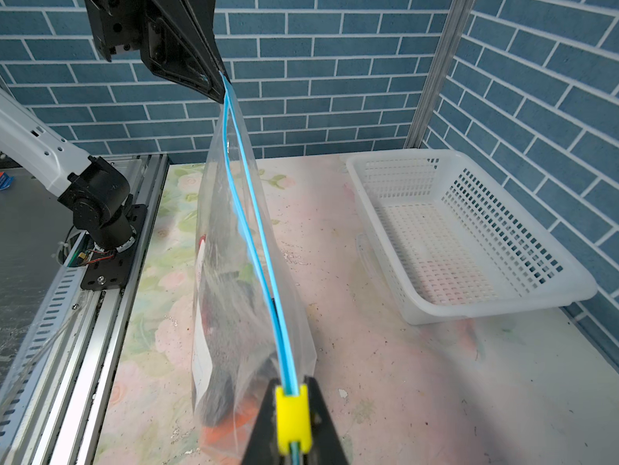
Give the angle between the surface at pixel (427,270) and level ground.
2°
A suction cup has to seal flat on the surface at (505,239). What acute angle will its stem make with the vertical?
78°
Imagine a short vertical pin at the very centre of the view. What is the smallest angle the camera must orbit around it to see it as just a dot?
45°
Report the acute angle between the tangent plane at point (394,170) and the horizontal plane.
75°
